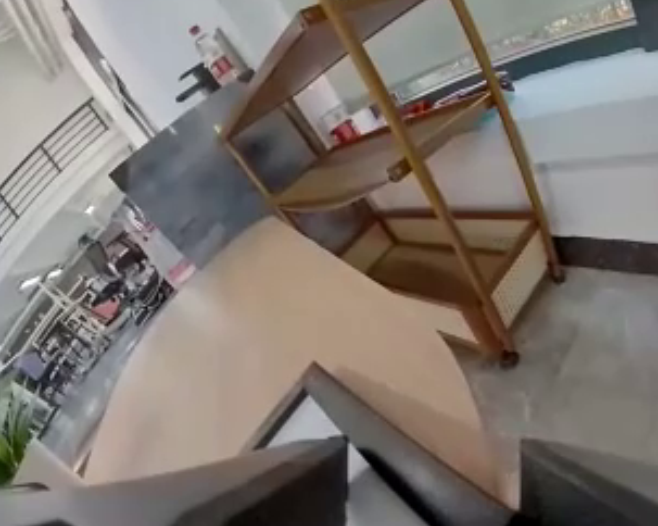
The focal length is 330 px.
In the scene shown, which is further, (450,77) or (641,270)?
(450,77)

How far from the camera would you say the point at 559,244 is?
648mm

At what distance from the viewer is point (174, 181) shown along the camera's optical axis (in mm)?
953

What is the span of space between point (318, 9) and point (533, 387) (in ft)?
2.350

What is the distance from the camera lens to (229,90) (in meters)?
0.984

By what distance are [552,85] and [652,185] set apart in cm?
30.1

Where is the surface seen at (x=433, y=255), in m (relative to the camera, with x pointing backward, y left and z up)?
(-1.040, -0.340, 0.027)

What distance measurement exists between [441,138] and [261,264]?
353mm

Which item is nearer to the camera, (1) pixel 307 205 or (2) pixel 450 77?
(1) pixel 307 205

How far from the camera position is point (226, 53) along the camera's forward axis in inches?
40.27

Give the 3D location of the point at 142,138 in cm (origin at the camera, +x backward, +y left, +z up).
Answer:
(-586.0, 351.7, 226.1)

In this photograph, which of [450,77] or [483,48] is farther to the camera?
[450,77]

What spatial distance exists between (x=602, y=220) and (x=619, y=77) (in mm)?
285

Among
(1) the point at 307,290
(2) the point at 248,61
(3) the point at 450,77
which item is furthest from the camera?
(2) the point at 248,61

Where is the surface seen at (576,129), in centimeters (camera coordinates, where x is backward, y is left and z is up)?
(-42.6, -40.0, 23.8)

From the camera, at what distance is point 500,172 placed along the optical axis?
66.6 centimetres

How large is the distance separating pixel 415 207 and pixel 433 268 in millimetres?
227

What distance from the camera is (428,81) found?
979mm

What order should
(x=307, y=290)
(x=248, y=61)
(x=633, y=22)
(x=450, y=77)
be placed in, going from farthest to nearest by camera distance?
(x=248, y=61), (x=450, y=77), (x=633, y=22), (x=307, y=290)

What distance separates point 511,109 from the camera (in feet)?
1.858

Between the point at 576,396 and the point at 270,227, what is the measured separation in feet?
2.367

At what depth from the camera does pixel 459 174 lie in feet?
2.554

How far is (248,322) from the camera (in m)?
0.401
